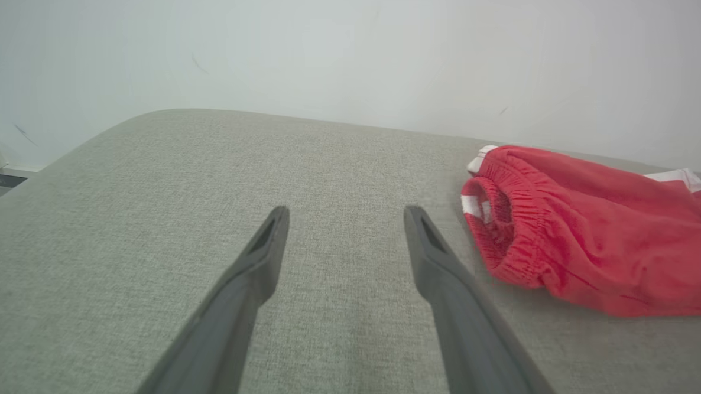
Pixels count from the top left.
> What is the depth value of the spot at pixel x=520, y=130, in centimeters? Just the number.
58.1
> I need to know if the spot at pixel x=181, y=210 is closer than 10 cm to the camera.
No
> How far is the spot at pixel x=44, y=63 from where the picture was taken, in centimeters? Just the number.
54.4
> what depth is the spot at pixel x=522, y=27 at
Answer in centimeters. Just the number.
48.4
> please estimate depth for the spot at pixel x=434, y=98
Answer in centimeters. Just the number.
55.7
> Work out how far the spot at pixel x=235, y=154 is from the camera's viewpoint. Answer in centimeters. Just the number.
29.4
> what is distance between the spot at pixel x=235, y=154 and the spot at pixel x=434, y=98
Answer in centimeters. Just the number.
40.9
